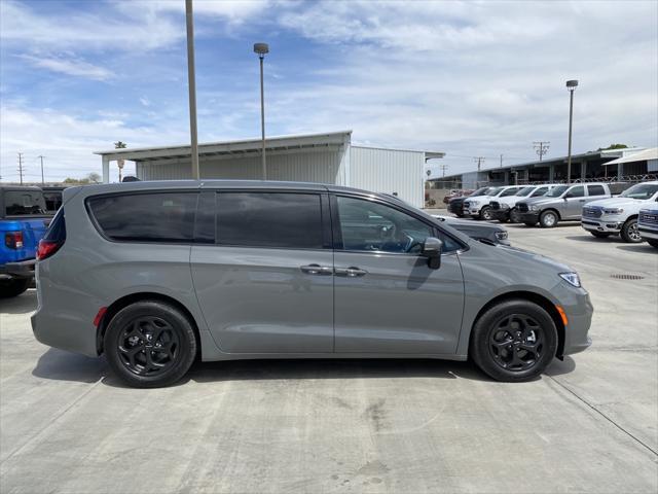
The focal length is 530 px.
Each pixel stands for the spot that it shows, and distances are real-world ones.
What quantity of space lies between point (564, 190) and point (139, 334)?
2235cm

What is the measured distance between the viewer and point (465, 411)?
3990 mm

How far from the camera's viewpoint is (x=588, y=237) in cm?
1812

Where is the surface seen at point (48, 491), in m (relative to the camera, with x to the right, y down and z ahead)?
(-1.58, 1.37, 2.97)

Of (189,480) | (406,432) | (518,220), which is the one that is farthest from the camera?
(518,220)

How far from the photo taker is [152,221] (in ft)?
14.8

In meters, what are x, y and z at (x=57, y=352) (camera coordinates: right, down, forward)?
(-2.82, 1.09, 5.47)

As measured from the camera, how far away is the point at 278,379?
463 centimetres

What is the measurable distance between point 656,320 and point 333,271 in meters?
5.01

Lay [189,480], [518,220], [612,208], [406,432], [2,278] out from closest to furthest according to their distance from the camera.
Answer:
[189,480] → [406,432] → [2,278] → [612,208] → [518,220]

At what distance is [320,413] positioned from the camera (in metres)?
3.95

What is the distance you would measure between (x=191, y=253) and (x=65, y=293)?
1.13 m

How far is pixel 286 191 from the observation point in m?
4.55

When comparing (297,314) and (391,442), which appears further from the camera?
(297,314)

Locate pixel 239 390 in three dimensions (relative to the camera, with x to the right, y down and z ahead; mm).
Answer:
(-748, 1192, 4383)

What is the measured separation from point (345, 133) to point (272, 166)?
7937mm

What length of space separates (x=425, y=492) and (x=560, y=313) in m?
2.27

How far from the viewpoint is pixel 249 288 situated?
4.36m

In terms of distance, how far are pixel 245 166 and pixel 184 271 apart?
1282 inches

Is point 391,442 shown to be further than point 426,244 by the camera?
No

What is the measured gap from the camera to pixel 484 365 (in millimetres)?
4523

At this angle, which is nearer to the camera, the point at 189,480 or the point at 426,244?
the point at 189,480

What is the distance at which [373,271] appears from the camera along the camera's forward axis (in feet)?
14.3
